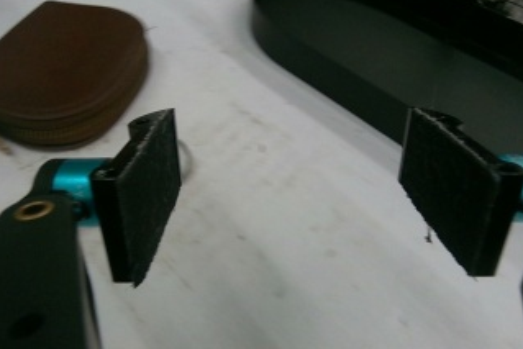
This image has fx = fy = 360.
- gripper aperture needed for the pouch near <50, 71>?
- 10.8 cm
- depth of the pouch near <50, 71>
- 19.9 cm
